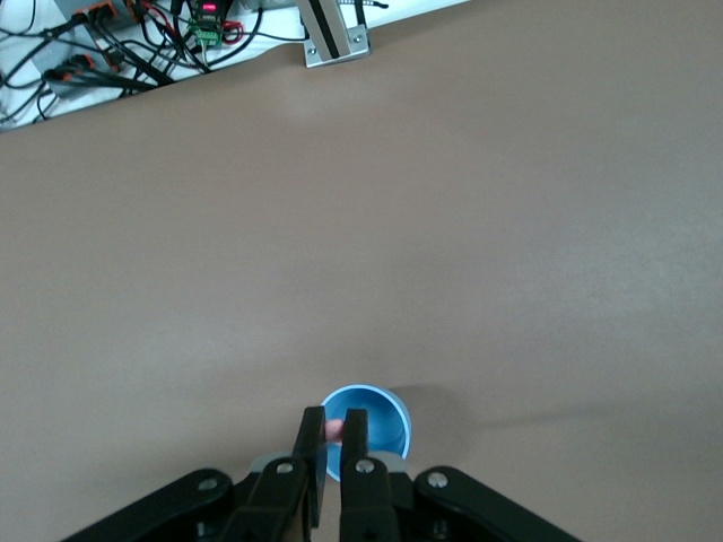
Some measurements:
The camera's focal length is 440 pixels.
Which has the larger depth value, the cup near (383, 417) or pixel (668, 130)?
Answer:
Pixel (668, 130).
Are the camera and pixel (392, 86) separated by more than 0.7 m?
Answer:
No.
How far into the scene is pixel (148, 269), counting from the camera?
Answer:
0.531 m.
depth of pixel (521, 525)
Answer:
0.092 m.
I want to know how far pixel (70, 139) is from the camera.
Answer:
0.599 m.
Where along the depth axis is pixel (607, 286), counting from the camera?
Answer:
0.425 m.
